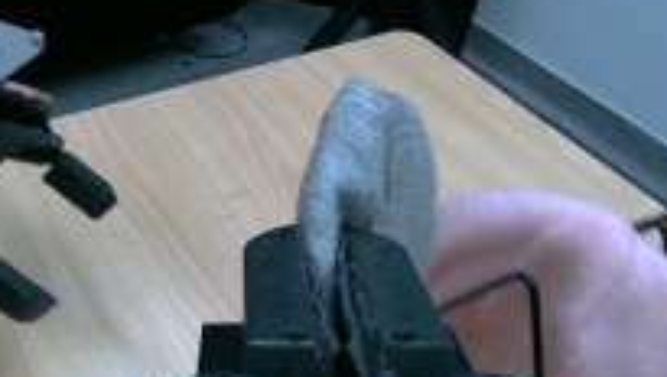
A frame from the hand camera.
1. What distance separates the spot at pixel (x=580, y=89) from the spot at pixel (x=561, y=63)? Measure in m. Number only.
0.079
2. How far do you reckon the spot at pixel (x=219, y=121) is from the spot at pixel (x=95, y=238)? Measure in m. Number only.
0.162
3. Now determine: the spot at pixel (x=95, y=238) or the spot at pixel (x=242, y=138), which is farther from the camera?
spot at pixel (x=242, y=138)
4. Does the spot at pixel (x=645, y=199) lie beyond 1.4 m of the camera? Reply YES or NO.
NO
